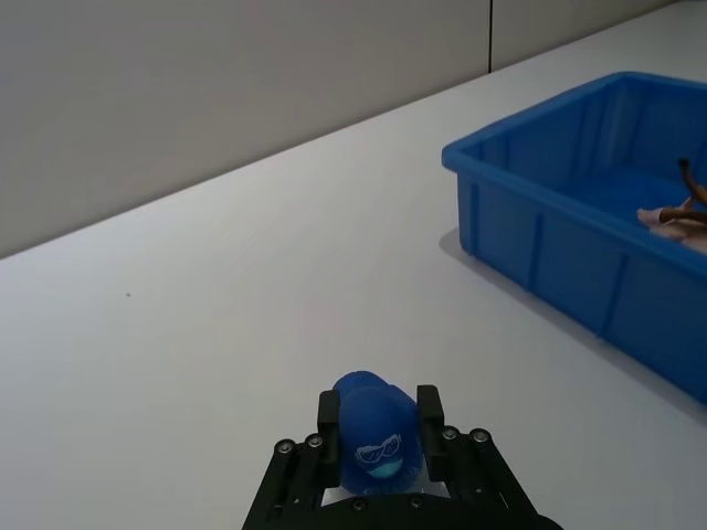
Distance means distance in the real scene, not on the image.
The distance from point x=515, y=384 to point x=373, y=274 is 11.3 centimetres.
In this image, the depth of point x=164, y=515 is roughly 18.3 centimetres.
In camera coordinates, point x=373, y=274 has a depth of 28.7 centimetres.
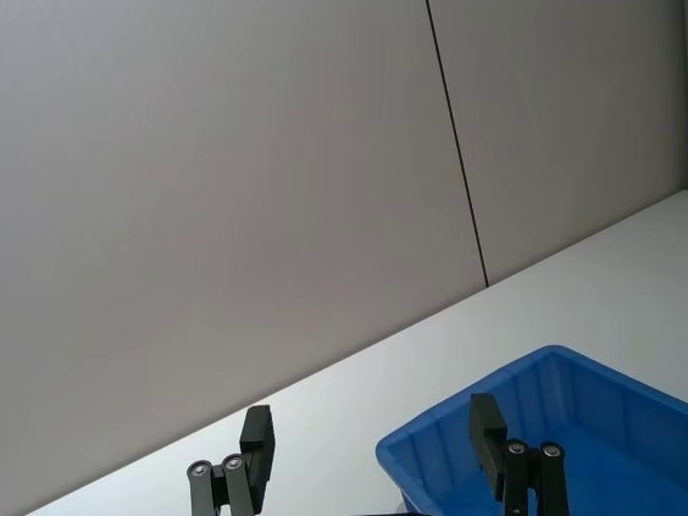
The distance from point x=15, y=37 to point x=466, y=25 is 48.3 centimetres.
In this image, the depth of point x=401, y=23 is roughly 55.8 centimetres.
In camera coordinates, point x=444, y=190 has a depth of 62.5 centimetres.
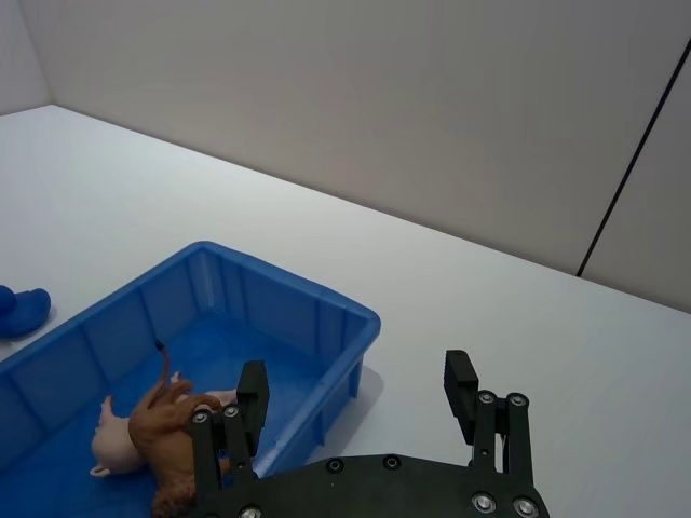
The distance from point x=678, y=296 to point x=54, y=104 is 104.6 centimetres.
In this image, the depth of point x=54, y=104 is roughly 82.5 centimetres.
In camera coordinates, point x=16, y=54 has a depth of 75.2 centimetres.
